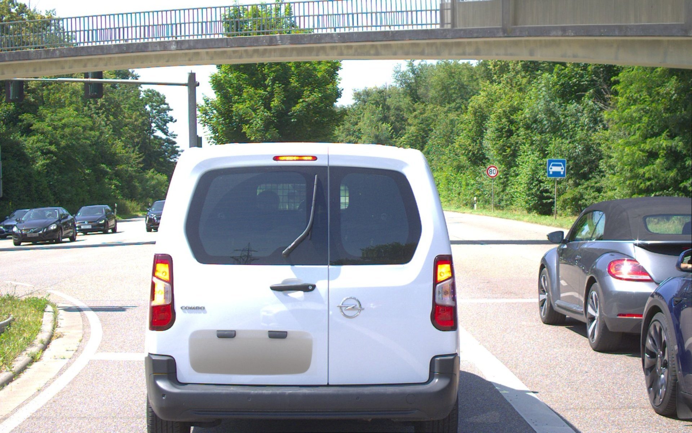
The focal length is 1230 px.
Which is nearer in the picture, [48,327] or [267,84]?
[48,327]

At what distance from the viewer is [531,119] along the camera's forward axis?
2459 inches

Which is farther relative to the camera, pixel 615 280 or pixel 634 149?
pixel 634 149

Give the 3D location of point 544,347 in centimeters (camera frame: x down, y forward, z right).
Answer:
(135, 1246, 203)

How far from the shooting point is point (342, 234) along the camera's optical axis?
6629 millimetres

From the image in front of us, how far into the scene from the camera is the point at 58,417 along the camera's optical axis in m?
8.45

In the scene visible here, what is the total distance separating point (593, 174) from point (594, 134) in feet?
6.20

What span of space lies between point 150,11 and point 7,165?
35610mm

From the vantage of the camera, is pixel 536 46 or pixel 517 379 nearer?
pixel 517 379

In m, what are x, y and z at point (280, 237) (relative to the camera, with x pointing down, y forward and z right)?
(0.14, 6.64, -0.34)

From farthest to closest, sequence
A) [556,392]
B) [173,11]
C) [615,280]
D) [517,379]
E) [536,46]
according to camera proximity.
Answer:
[173,11] > [536,46] > [615,280] > [517,379] > [556,392]

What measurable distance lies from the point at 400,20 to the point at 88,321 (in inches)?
1026

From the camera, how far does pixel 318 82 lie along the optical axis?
160 feet

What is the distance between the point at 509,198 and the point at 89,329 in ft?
209

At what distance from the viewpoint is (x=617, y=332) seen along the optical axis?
38.1 ft

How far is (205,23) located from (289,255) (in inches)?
1280

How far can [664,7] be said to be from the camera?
38799mm

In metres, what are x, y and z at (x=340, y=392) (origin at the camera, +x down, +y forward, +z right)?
(0.96, 6.61, -0.02)

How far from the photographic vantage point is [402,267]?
260 inches

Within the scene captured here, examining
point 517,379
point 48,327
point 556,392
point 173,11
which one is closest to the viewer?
point 556,392

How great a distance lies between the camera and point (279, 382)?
21.8 feet

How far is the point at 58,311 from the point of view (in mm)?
15558

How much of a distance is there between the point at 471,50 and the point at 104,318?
23.5 metres
